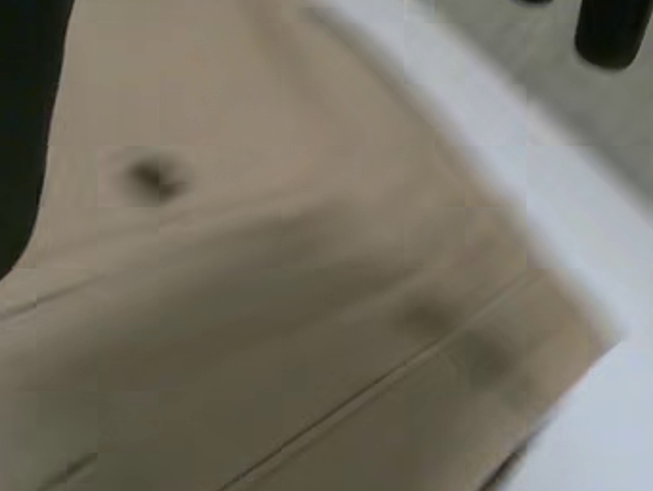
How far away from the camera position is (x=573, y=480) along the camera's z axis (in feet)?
0.938

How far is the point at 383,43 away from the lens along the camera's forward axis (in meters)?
0.577

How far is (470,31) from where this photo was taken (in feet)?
2.184

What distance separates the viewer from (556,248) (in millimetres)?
441

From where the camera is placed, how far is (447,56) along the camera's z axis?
624mm

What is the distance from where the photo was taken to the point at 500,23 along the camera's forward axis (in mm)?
647

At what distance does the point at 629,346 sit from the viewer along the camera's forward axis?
39.2 cm

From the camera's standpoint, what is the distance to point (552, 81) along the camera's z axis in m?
0.628

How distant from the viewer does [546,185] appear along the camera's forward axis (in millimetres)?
514
